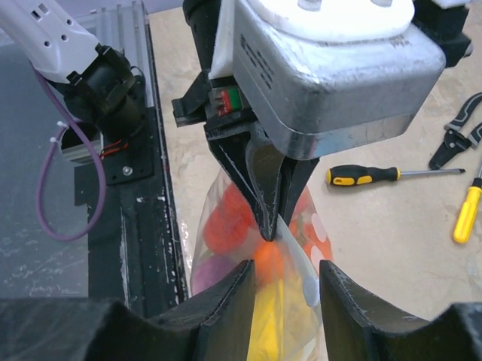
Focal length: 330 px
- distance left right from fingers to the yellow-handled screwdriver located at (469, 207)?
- 24.3 cm to the right to line up with the yellow-handled screwdriver located at (469, 207).
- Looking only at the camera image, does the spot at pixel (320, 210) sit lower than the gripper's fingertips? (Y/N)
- N.
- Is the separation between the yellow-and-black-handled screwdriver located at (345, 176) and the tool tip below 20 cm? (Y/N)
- N
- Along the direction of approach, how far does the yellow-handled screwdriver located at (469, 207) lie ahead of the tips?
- Close to 21.3 cm.
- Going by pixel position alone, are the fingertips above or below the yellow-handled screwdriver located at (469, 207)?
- The fingertips appear below the yellow-handled screwdriver located at (469, 207) in the shot.
